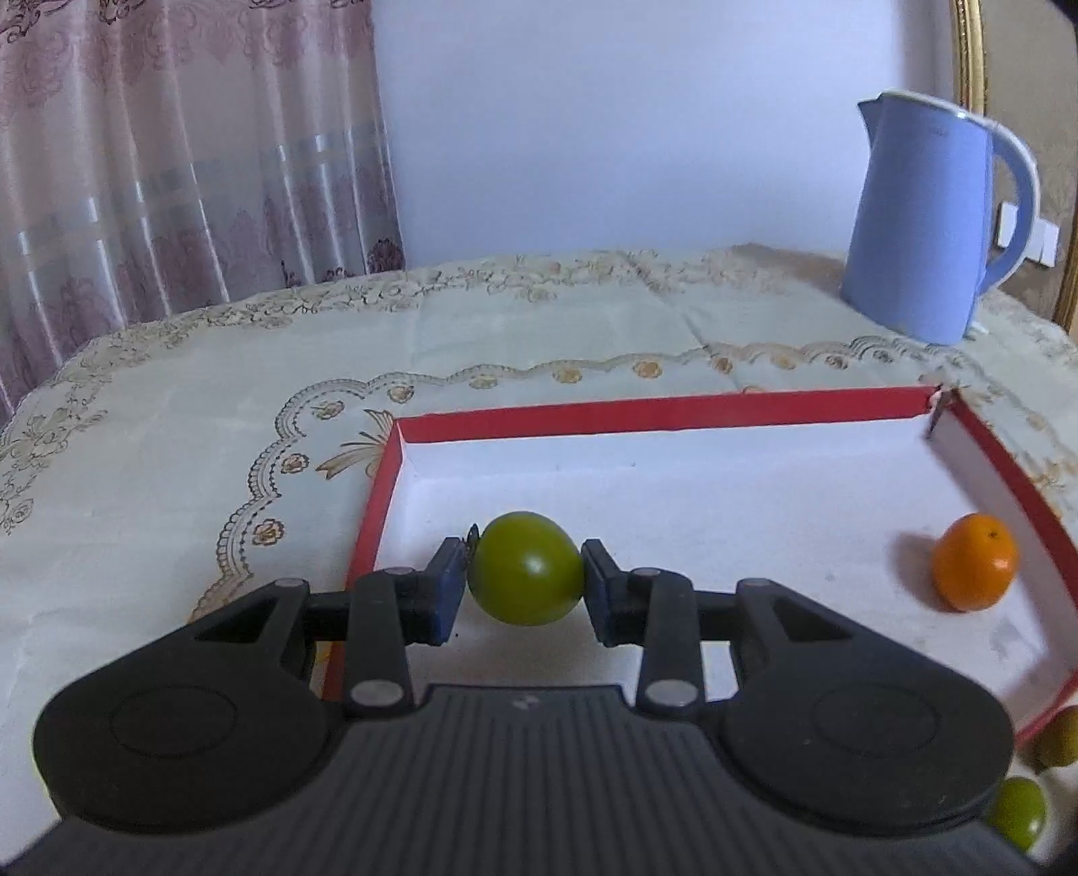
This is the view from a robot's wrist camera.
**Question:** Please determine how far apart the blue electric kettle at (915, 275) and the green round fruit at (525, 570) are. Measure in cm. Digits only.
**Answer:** 45.0

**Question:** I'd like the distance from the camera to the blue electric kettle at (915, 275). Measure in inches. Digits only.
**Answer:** 13.4

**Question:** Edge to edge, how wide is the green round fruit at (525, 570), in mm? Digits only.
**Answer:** 32

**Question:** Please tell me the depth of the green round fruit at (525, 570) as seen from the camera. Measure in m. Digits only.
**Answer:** 0.129

